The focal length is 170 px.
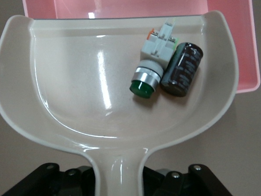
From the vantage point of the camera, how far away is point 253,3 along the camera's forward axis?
13.79 inches

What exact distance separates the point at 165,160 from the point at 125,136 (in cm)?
21.3

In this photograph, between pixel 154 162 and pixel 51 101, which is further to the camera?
pixel 154 162

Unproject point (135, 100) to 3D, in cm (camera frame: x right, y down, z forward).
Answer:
(0.5, 0.3, 18.4)

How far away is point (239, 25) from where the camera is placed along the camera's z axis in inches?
10.27

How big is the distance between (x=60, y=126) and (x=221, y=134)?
32.2cm

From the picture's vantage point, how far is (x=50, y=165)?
10.9 centimetres

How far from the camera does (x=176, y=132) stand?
0.491 feet

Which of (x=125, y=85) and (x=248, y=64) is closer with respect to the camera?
(x=125, y=85)

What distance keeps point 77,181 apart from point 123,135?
7.2 cm

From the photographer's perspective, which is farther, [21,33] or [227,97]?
[21,33]

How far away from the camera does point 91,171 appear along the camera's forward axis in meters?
0.116

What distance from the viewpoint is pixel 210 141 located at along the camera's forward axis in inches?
13.71

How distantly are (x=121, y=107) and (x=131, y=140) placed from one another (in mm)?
38

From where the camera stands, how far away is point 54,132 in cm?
14.5

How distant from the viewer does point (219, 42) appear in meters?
0.176

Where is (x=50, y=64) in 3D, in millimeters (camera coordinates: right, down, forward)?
(-86, -35, 185)

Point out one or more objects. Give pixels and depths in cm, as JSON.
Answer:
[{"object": "small black cylinder", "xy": [181, 70], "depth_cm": 16.4}]
